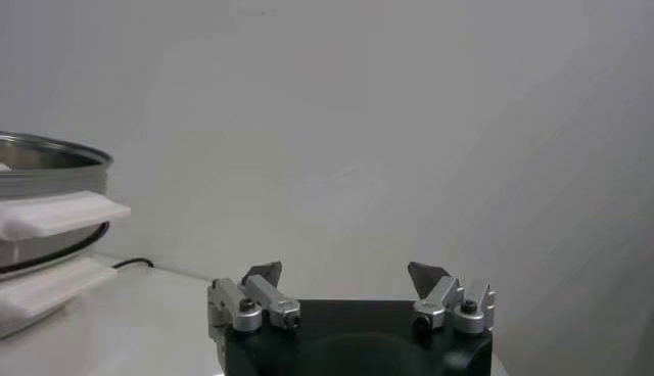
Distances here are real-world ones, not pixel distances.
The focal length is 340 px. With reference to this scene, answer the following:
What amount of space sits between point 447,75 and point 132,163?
544 mm

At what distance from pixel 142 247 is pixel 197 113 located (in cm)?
26.4

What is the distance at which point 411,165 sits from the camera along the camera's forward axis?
1.678 ft

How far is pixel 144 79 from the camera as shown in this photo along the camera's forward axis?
57.3cm

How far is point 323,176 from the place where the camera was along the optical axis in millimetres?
536

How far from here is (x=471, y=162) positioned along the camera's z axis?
498 mm

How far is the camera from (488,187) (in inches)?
19.70

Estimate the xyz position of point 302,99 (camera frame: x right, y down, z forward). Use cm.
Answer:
(-4.4, -14.1, 52.7)

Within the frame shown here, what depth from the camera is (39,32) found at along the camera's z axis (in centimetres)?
59.4

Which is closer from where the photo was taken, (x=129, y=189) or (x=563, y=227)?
(x=563, y=227)

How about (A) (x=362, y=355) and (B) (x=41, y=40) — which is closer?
(A) (x=362, y=355)

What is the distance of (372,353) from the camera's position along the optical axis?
12.6 cm

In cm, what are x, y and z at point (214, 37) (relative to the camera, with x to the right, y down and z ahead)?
(-19.3, -25.1, 54.9)

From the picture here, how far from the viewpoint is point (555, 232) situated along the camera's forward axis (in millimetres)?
498

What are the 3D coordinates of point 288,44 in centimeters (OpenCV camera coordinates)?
(-6.7, -22.9, 52.6)

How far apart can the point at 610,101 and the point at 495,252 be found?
10.35 inches

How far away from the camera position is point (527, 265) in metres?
0.512

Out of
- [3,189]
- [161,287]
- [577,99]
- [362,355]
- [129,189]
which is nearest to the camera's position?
[362,355]

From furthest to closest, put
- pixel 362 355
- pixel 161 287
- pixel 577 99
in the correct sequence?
pixel 161 287
pixel 577 99
pixel 362 355

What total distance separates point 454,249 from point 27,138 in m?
0.593

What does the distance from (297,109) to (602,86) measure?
0.434m

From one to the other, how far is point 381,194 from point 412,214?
0.057 meters
